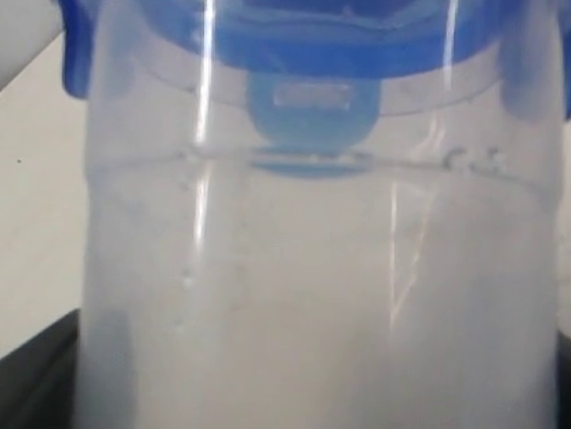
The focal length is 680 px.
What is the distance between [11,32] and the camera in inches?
18.73

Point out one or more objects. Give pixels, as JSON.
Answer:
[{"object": "container", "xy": [324, 366]}]

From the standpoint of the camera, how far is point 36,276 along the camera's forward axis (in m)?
0.310

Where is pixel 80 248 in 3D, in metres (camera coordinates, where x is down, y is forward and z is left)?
(0.015, 0.311, 0.091)

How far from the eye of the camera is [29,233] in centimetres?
33.9

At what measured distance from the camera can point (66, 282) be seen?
296mm

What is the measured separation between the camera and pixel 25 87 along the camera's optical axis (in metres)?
0.476

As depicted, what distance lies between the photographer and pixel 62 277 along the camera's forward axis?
0.300 metres

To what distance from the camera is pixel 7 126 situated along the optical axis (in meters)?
0.441

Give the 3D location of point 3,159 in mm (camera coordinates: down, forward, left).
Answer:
(-32, 410, 165)

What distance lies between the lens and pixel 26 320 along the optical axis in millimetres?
289
